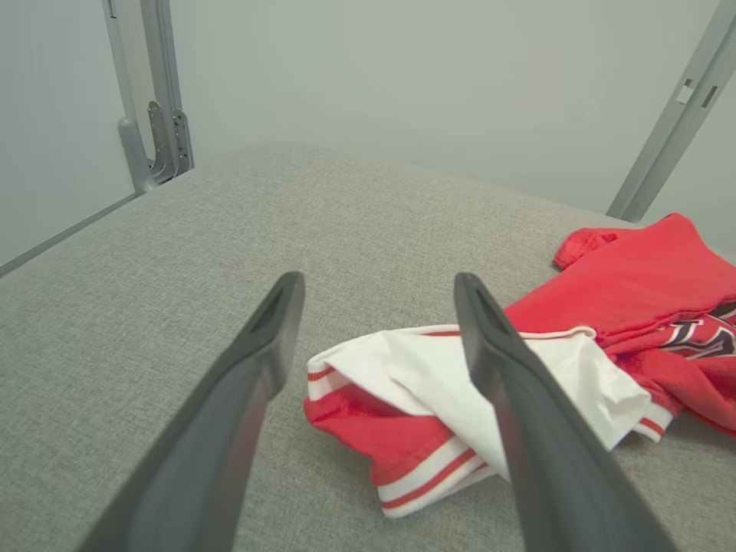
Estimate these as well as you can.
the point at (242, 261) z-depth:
10.3 inches.
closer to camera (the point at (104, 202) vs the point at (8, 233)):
The point at (8, 233).
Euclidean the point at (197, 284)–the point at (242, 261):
1.3 inches.
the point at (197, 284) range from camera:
9.5 inches.
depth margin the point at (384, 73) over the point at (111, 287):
17.1 inches.
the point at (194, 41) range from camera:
27.1 inches.
